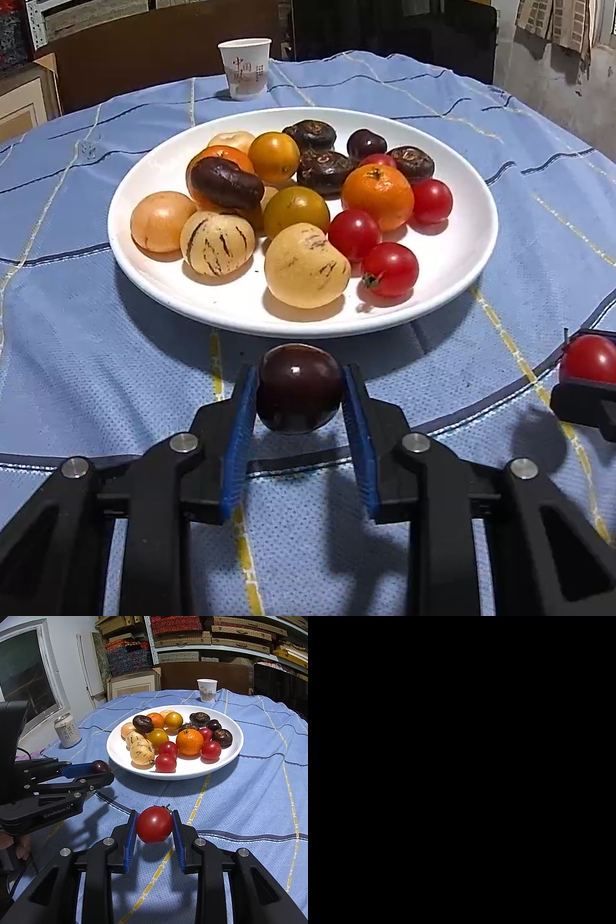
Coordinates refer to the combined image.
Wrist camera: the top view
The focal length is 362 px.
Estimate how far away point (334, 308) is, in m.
0.182
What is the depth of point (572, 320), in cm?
18.0
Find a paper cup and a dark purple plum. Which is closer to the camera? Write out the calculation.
Paper cup: at (244, 68), depth ≈ 41.3 cm
Dark purple plum: at (300, 396), depth ≈ 10.4 cm
Depths: 10.4 < 41.3
Answer: dark purple plum
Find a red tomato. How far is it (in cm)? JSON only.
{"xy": [594, 360], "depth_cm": 9.5}
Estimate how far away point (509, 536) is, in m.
0.051
